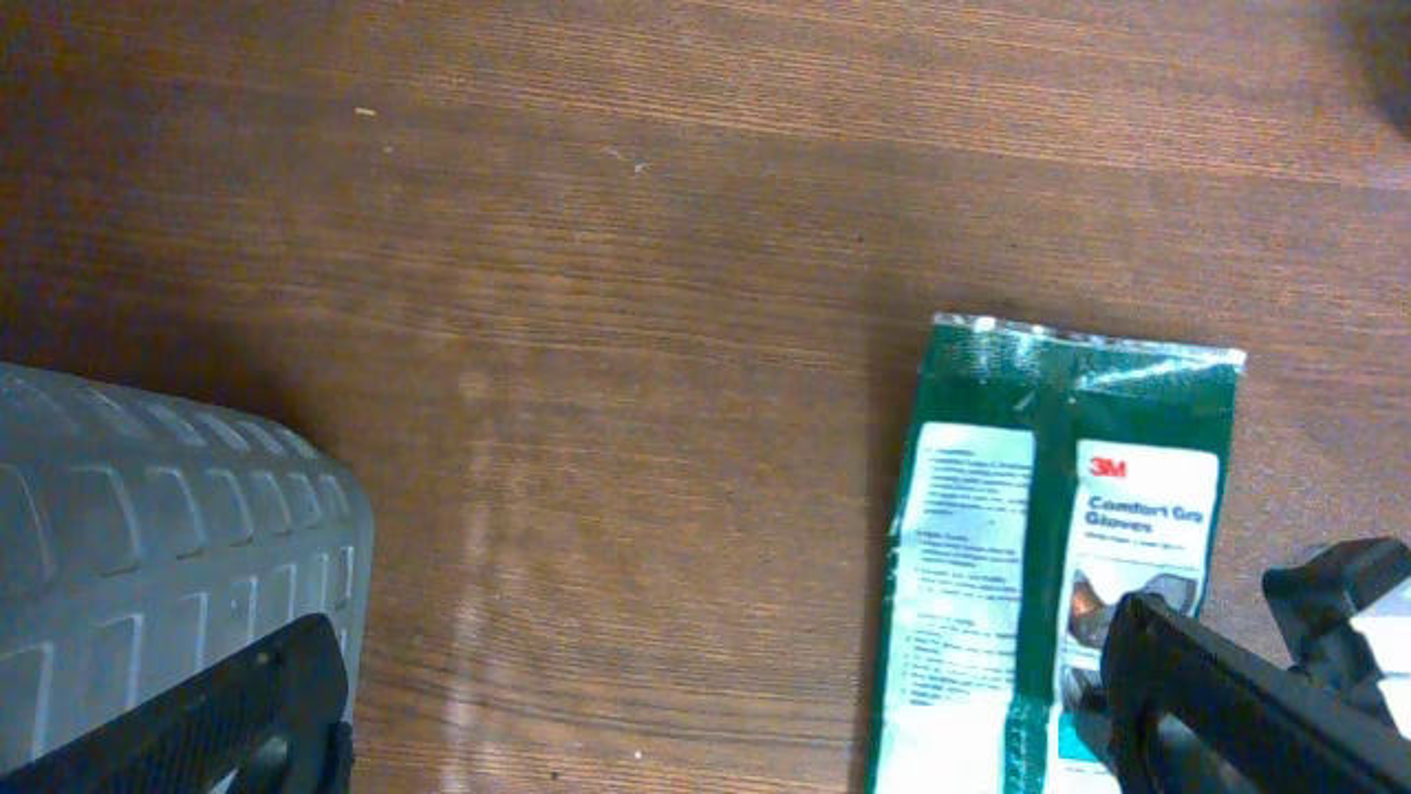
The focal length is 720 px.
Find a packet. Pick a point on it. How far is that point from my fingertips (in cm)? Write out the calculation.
Where the fingertips would meet: pixel (699, 651), depth ~ 9.5 cm
Packet: pixel (1070, 422), depth ~ 29.8 cm
Forward = object depth - fingertip depth = 29.8 - 9.5 = 20.3 cm
Right of the fingertips ~ 15.3 cm
Down from the fingertips ~ -2.4 cm
Total distance = sqrt(forward**2 + right**2 + down**2) = sqrt(20.3**2 + 15.3**2 + (-2.4)**2) = 25.5 cm
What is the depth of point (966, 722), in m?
0.292
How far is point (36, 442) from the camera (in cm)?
14.2
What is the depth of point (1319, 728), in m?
0.061
